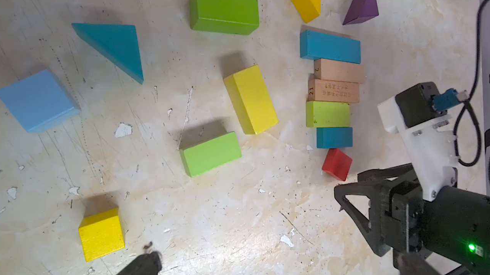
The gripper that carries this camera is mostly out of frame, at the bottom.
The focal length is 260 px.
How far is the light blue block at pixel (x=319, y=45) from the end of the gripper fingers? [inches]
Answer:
10.3 in
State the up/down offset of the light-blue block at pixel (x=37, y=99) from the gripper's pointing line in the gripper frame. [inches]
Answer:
Up 1.0 in
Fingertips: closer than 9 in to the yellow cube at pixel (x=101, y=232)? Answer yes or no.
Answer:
Yes
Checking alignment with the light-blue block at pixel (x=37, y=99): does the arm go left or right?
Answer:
Left
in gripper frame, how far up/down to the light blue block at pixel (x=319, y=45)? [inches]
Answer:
Up 1.1 in
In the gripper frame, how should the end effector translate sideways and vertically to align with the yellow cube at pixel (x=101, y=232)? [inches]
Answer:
Left 5.0 in, then down 2.6 in
